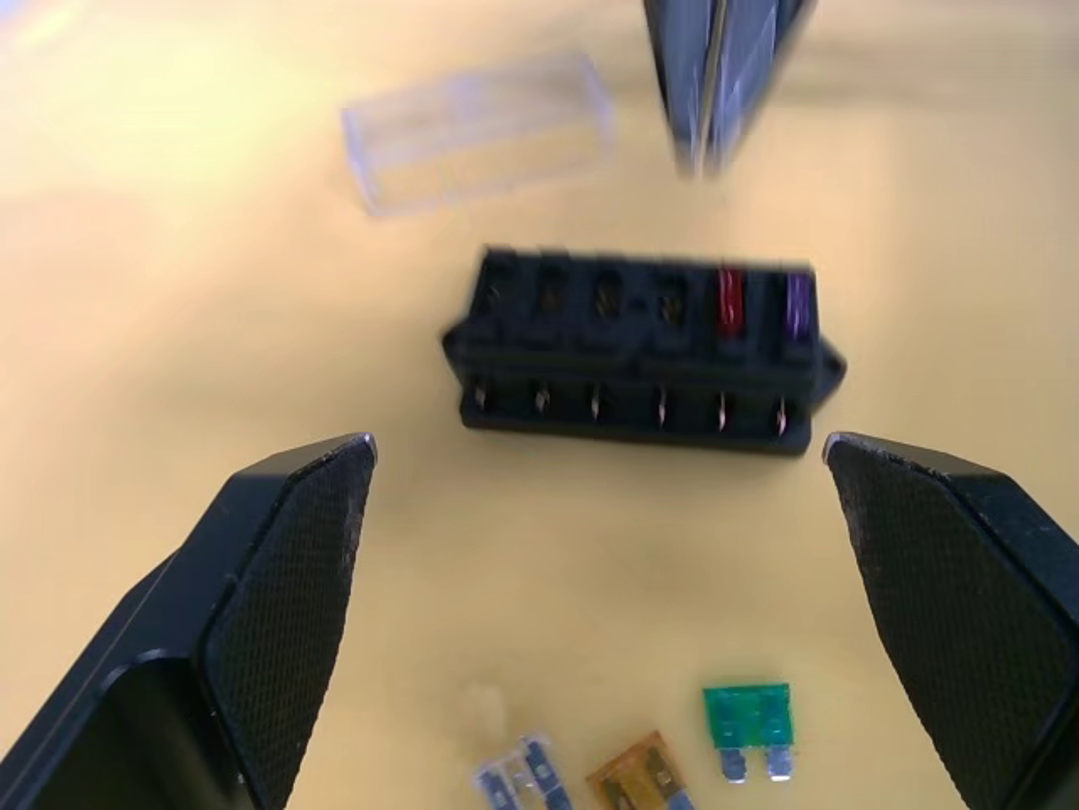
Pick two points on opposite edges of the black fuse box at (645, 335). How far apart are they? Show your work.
True span ≈ 4.5 cm
Edge pixels: (637, 440), (652, 258)
Span in pixels = √((652 - 637)² + (440 - 258)²) = 183 px
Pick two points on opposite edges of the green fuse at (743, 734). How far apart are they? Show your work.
True span ≈ 1.6 cm
Edge pixels: (712, 737), (793, 731)
Span in pixels = √((793 - 712)² + (737 - 731)²) = 81 px
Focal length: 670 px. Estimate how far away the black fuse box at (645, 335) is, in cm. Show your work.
Depth = focal length × true span / span in pixels = 670 × 4.5 / 183 = 16.5 cm
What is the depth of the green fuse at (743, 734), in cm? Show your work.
Depth = focal length × true span / span in pixels = 670 × 1.6 / 81 = 13.2 cm
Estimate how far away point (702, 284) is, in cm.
16.3
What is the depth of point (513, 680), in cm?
14.2
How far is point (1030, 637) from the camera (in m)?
0.060
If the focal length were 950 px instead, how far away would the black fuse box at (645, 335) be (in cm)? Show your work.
Depth = focal length × true span / span in pixels = 950 × 4.5 / 183 = 23.4 cm
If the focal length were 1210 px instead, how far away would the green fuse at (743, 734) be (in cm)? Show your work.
Depth = focal length × true span / span in pixels = 1210 × 1.6 / 81 = 23.9 cm
